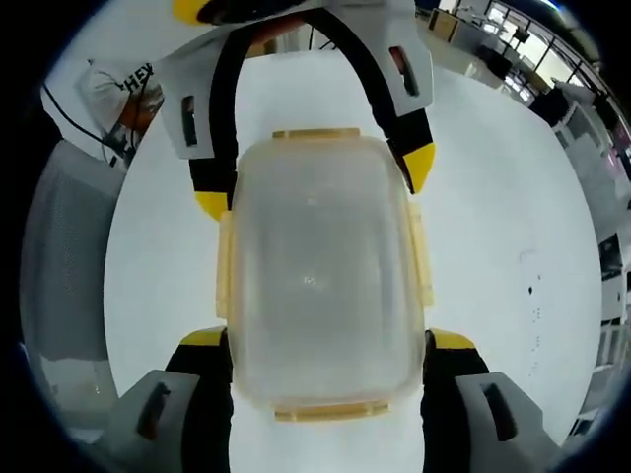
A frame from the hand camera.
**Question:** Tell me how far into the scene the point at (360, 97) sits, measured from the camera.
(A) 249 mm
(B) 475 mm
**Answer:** A

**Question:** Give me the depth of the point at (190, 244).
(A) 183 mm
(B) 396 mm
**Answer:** A

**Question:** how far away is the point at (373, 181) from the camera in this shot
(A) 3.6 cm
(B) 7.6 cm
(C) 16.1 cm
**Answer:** C

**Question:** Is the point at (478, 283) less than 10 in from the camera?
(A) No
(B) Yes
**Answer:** B

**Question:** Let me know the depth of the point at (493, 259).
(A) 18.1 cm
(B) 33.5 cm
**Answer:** A

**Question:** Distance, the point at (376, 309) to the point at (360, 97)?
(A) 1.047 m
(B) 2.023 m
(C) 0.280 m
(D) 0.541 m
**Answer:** C

